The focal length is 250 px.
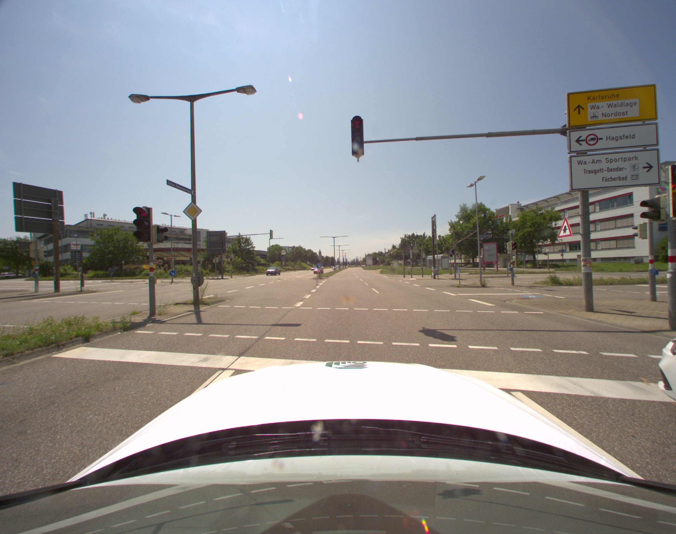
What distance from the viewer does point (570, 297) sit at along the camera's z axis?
1078 centimetres

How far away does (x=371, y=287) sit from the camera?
17.9 metres

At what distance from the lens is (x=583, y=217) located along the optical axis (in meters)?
45.1

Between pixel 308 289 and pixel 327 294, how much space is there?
3276 mm

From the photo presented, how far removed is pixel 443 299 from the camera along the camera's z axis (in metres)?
11.1

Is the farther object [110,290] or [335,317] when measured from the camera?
[110,290]

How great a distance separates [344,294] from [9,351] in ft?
35.6

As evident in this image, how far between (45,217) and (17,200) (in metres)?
1.41

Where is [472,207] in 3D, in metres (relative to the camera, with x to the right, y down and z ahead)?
(30.94, -13.66, 60.49)

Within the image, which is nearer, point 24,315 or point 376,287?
point 24,315

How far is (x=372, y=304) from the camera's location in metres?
9.99

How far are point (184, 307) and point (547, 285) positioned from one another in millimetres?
20370

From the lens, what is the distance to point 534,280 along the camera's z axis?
796 inches

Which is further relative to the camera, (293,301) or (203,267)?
(203,267)

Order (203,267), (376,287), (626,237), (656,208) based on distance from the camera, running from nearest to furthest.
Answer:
(656,208), (376,287), (626,237), (203,267)

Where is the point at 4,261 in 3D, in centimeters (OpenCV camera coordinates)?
(-9506, -98, 7107)

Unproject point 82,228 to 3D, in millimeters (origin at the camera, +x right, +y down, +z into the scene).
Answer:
(-72755, -10319, 70626)

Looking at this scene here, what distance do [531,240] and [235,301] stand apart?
48488 millimetres

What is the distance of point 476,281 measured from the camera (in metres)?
21.0

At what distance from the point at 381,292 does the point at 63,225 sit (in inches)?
857

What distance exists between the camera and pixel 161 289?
18.2m

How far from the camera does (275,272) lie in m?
45.1

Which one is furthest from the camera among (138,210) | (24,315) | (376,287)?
(376,287)
